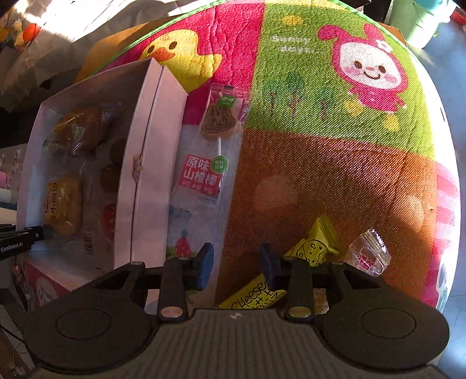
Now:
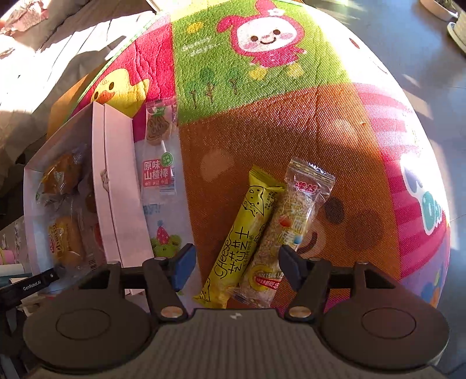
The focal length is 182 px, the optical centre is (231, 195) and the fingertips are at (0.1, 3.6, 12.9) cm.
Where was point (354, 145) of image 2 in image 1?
[417, 229]
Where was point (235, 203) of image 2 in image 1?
[281, 246]
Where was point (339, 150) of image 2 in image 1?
[404, 229]
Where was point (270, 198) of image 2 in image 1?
[324, 258]
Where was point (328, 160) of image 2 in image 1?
[391, 236]
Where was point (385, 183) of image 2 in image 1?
[424, 274]
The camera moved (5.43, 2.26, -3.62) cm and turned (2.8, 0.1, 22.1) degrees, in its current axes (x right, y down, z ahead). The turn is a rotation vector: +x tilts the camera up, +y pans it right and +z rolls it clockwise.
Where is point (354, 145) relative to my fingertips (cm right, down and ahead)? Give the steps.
Match in image 1: (417, 229)
Lens distortion: too large to triangulate
Depth by eye: about 14.8 cm
Right of the camera: about 12.5 cm
Down from the camera: about -5.1 cm
From the fingertips = (right, down, depth) - fingertips = (12.5, -5.1, 14.8) - (0.1, 3.6, 12.9) = (12.4, -8.7, 1.9) cm
If I closed now, would that point be between the fingertips? no
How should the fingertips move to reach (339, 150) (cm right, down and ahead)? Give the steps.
Match in image 1: (404, 229)
Lens distortion: too large to triangulate
Depth by eye: about 15.2 cm
Right of the camera: about 10.6 cm
Down from the camera: about -4.4 cm
From the fingertips = (right, down, depth) - fingertips = (10.6, -4.4, 15.2) - (0.1, 3.6, 12.9) = (10.5, -8.0, 2.3) cm
If I closed now, would that point be between the fingertips? no
